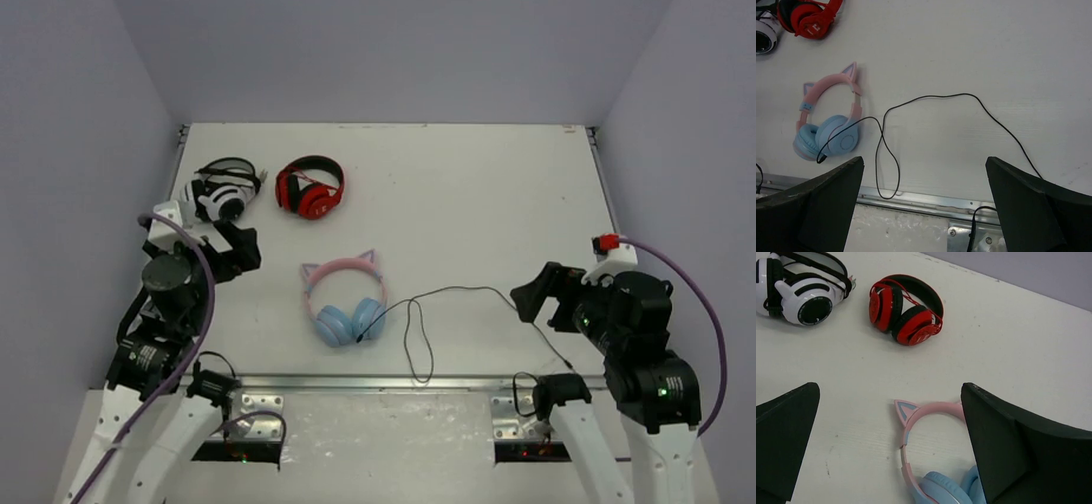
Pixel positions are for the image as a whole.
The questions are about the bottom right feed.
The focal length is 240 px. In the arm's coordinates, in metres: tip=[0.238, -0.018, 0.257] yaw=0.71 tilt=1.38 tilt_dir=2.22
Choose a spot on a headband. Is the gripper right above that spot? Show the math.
Headband: at (931, 408)
Going straight down, the gripper lands at: (844, 446)
Offset right in the picture ~ 0.151 m
Offset up in the picture ~ 0.073 m
Picture right, in the arm's axes = (cos(yaw), sin(yaw)) = (cos(0.71), sin(0.71)) = (0.758, 0.652)
Picture up, in the arm's axes = (-sin(yaw), cos(yaw)) = (-0.652, 0.758)
Move = offset right * picture right + offset up * picture up = 0.151 * (0.758, 0.652) + 0.073 * (-0.652, 0.758) = (0.067, 0.154) m
Goal = tip + move = (0.238, -0.018) + (0.067, 0.154) = (0.305, 0.136) m
Length of the move = sqrt(0.067**2 + 0.154**2) = 0.168 m
Lined up (within 0.02 m)? 0.168 >= 0.02, so no
